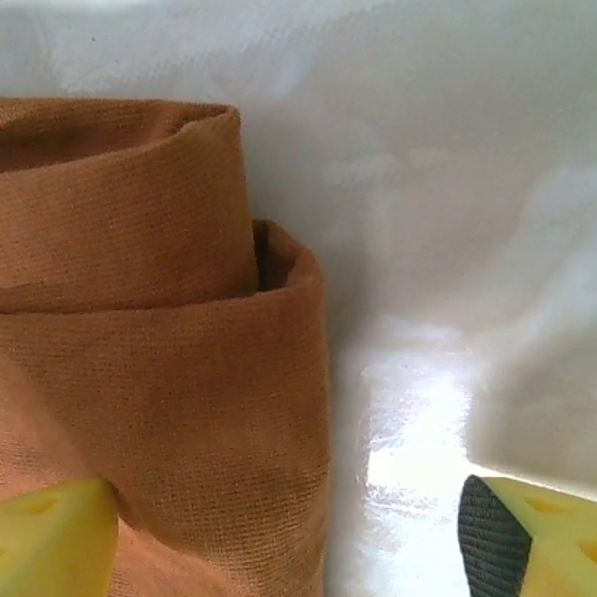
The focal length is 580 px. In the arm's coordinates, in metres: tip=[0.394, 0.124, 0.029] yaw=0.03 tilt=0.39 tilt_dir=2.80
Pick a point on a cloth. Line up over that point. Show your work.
Cloth: at (59, 302)
Spot straight below the gripper: (292, 504)
Error right in the picture ~ -0.038 m
Error up in the picture ~ 0.032 m
Picture right, in the arm's axes = (cos(yaw), sin(yaw)) = (cos(0.03), sin(0.03)) = (1.000, 0.030)
Picture up, in the arm's axes = (-sin(yaw), cos(yaw)) = (-0.030, 1.000)
Move = error right * picture right + error up * picture up = -0.038 * (1.000, 0.030) + 0.032 * (-0.030, 1.000) = (-0.039, 0.031) m
New position = tip + move = (0.394, 0.124) + (-0.039, 0.031) = (0.355, 0.155) m
Distance to move = sqrt((-0.039)**2 + 0.031**2) = 0.050 m
Lined up to begin with (within 0.02 m)? 0.050 >= 0.02, so no
